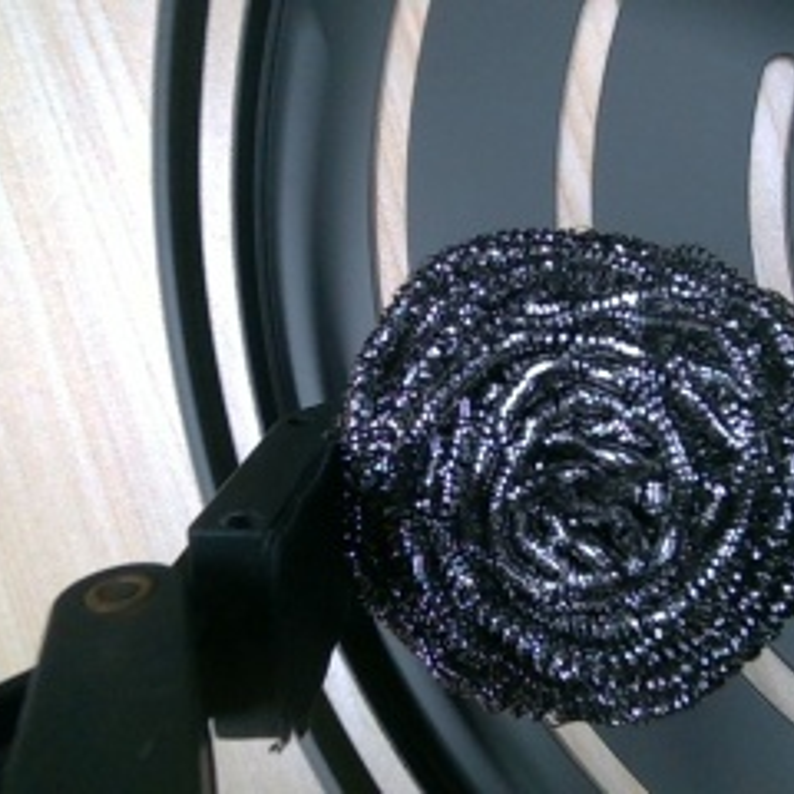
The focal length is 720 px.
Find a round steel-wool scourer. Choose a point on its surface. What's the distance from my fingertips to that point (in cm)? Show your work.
Where the fingertips would meet: at (548, 438), depth ≈ 11.2 cm
Round steel-wool scourer: at (587, 425), depth ≈ 6.4 cm
Ahead = object depth - fingertip depth = 6.4 - 11.2 = -4.8 cm
Right of the fingertips ≈ 0.0 cm
Down from the fingertips ≈ -0.4 cm
Straight-line distance = sqrt(ahead^2 + right^2 + down^2) = sqrt((-4.8)^2 + 0.0^2 + (-0.4)^2) = 4.8 cm
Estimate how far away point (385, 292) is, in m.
0.16
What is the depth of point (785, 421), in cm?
6.4
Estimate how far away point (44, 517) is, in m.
0.17
